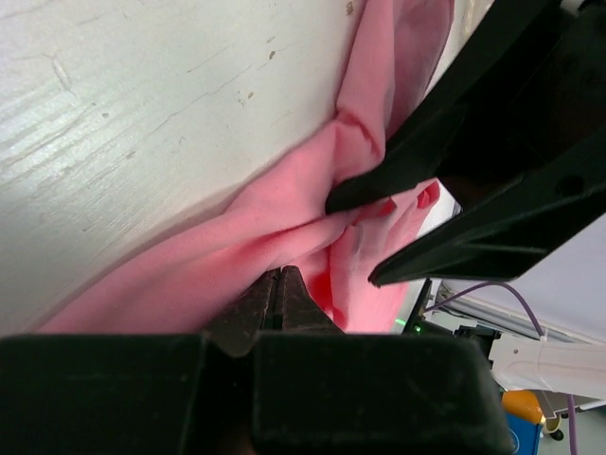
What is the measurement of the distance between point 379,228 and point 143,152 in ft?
0.446

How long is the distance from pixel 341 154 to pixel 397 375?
0.140 m

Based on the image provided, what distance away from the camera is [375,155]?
0.170 m

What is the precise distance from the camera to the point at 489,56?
0.151 metres

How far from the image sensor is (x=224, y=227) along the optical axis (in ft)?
0.371

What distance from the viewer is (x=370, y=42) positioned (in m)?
0.155

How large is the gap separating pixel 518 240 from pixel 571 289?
76.7 cm

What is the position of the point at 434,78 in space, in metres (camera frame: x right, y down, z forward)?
(0.110, -0.121, 0.293)

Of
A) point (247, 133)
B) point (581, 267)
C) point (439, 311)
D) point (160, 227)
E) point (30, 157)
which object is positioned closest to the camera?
point (30, 157)

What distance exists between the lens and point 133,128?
3.26 inches

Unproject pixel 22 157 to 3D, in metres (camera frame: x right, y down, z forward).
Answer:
(-0.049, -0.013, 0.066)

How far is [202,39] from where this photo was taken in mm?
91

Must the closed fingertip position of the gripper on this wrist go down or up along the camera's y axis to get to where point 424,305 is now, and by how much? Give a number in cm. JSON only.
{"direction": "down", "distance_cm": 11.3}

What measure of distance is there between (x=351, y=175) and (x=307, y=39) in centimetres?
6.4

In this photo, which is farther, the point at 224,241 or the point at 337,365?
the point at 224,241

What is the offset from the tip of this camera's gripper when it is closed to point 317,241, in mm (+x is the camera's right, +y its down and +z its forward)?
(15, -12, 15)

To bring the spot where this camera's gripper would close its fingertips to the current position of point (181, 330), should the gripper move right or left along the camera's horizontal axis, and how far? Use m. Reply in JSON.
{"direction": "left", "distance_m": 0.028}

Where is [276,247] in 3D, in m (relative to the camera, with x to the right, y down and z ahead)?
(-0.007, 0.006, 0.138)

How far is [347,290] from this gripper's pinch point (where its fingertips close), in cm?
5.1

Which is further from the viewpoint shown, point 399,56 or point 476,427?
point 399,56

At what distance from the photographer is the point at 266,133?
0.411 ft

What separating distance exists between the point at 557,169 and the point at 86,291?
0.152 metres

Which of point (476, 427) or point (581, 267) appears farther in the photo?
point (581, 267)

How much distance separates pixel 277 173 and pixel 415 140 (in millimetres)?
72

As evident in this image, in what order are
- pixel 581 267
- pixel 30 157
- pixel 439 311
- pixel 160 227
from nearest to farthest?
pixel 30 157
pixel 160 227
pixel 581 267
pixel 439 311

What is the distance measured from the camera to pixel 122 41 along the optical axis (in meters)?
0.075

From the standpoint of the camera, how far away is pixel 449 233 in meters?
0.145
